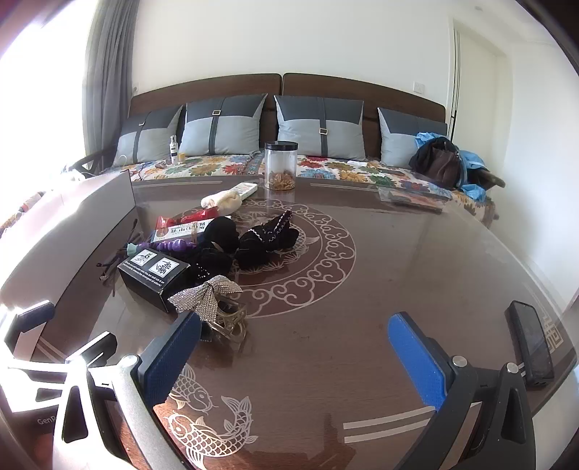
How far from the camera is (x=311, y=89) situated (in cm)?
122.5

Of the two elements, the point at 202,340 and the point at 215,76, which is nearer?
the point at 202,340

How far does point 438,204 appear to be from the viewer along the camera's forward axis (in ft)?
1.847

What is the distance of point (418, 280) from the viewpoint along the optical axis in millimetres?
294

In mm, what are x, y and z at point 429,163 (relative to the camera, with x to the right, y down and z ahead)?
(824, -517, 1101)

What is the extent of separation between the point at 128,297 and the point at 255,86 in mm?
1527

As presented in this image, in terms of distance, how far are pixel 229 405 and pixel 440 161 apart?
4.671ft

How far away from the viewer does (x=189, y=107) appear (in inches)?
47.17

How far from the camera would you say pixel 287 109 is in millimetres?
1187

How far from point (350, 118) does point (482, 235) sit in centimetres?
112.2

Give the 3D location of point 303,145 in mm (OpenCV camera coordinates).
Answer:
(61, -610, 1229)

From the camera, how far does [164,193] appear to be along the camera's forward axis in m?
0.529

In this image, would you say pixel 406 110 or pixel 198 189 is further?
pixel 406 110

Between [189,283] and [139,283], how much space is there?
6.5 centimetres

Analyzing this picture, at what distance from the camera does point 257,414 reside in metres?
0.146

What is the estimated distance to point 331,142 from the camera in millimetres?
1222

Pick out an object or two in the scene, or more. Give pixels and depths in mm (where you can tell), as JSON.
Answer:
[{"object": "phone", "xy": [530, 344]}, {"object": "table", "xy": [398, 253], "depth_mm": 350}]

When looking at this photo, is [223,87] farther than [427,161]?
Yes
